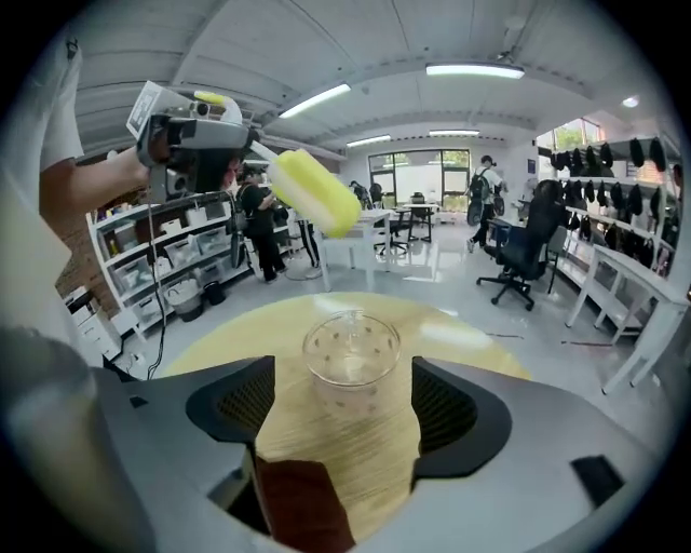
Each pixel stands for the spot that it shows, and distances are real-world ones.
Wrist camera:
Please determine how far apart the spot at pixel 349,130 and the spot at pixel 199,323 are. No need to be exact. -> 484 cm
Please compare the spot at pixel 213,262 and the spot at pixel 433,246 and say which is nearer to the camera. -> The spot at pixel 213,262
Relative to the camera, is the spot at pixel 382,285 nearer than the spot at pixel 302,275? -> Yes
